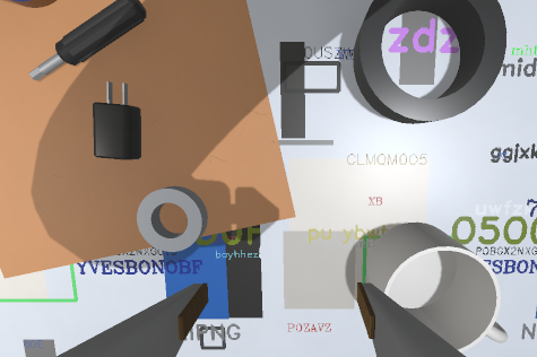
Operator: How deep is the charger at (117, 128) relative to the fingertips, in the gripper's pointing direction? Tell me briefly.
Robot: 16.6 cm along the approach axis.
Operator: Are my finger tips less than 50 cm off from the screwdriver at (94, 34)?
Robot: Yes.
Operator: gripper pushed 10 cm where it points... still short of the roll of tape at (156, 227)?
Robot: Yes.
